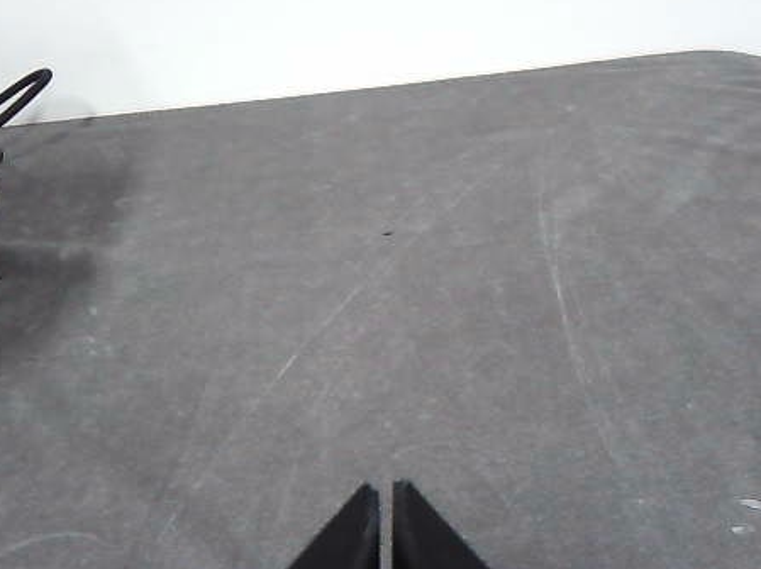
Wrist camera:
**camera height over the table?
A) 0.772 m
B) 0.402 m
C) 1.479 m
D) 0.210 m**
D) 0.210 m

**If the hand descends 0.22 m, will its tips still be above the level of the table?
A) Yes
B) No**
B) No

